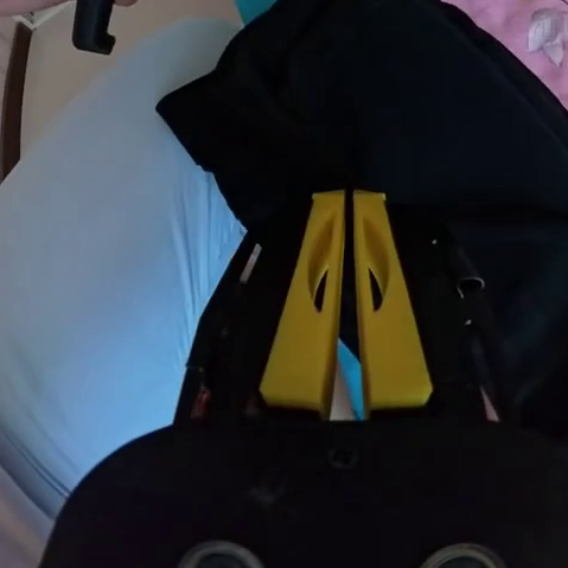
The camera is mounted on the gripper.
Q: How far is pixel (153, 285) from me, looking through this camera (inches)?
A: 7.1 in
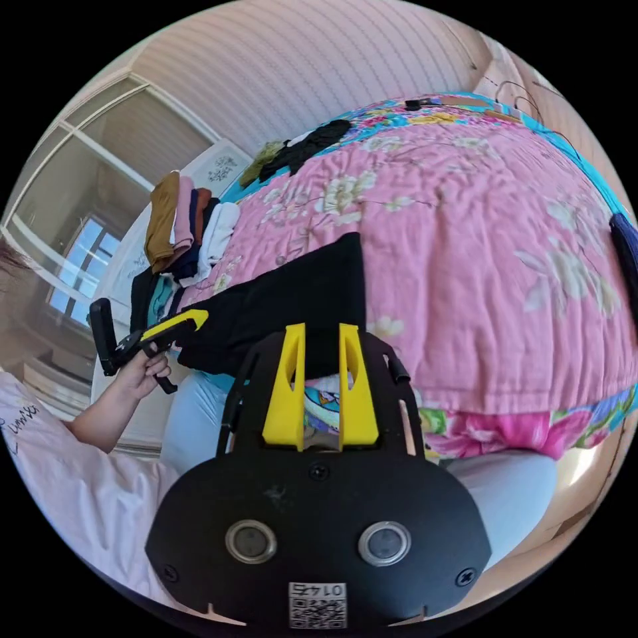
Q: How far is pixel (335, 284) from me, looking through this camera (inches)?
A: 9.2 in
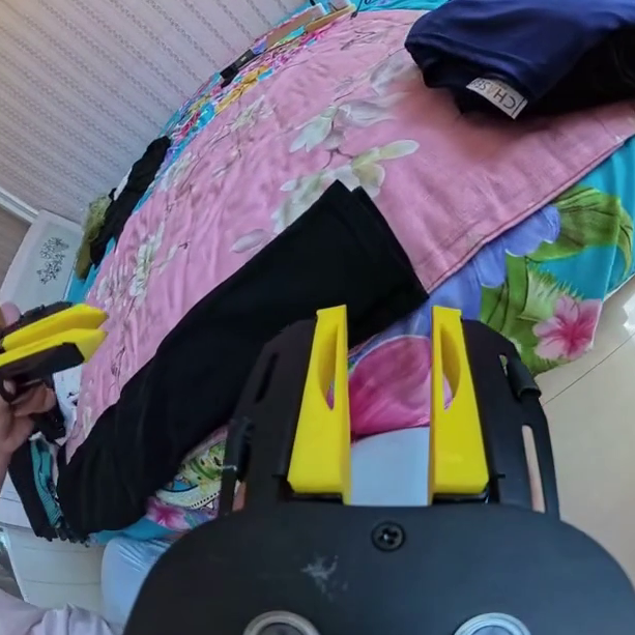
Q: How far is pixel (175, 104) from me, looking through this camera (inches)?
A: 50.8 in
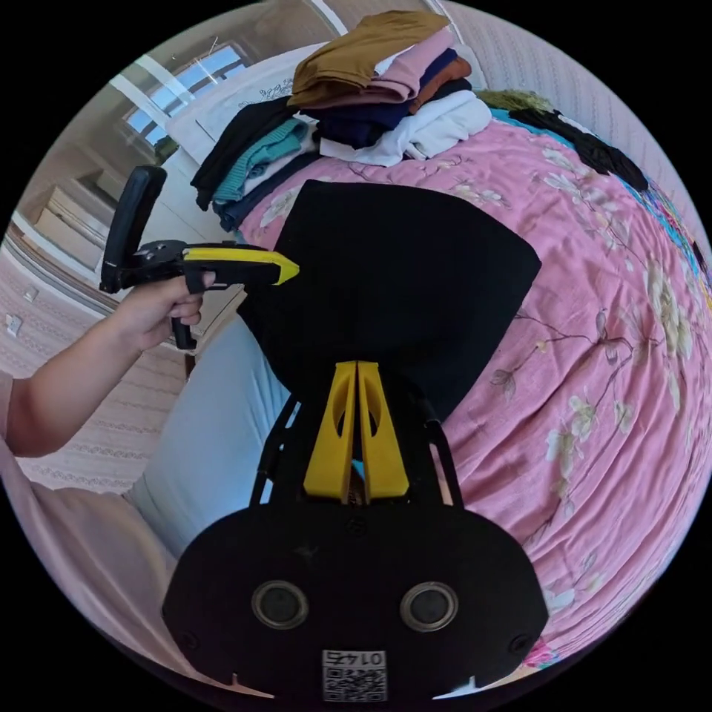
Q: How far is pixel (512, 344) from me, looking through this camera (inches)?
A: 5.2 in
